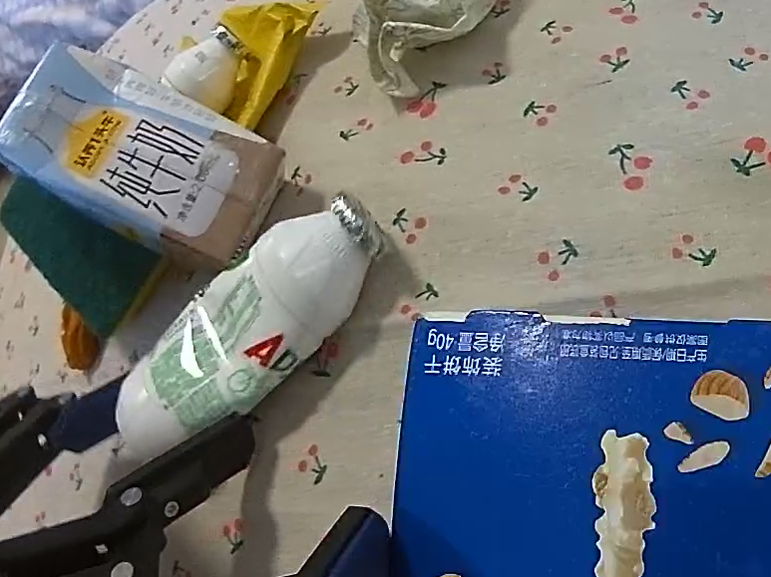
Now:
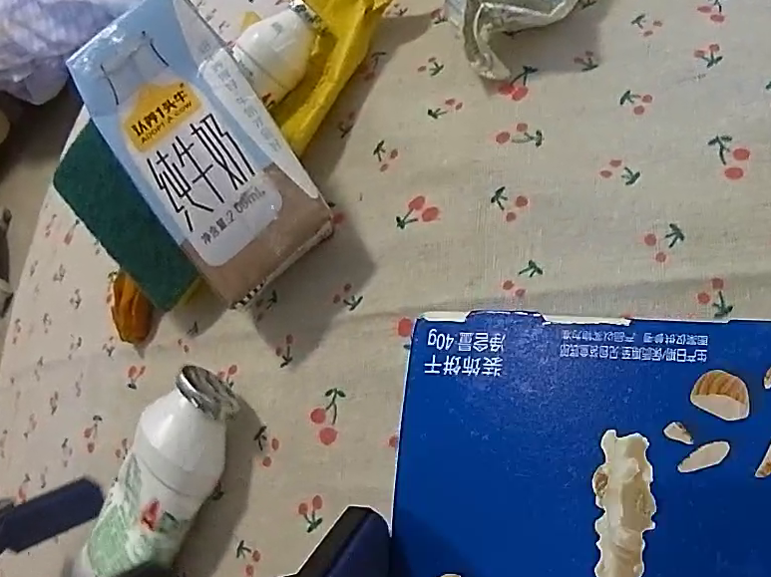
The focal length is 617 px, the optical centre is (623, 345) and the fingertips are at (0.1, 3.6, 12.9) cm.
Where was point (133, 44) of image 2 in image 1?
[46, 98]
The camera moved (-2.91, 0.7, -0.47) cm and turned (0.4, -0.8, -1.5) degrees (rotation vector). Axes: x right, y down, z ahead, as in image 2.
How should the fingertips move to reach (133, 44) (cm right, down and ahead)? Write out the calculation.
In image 1: (46, 98)
Lens distortion: too large to triangulate
Depth ≈ 14.2 cm
Right of the camera ≈ -16.9 cm
Down from the camera ≈ -10.4 cm
From the fingertips = (right, down, depth) - fingertips = (-16.9, -10.4, 14.2) - (0.1, 3.6, 12.9) = (-17.0, -14.0, 1.3) cm
Between the fingers? no
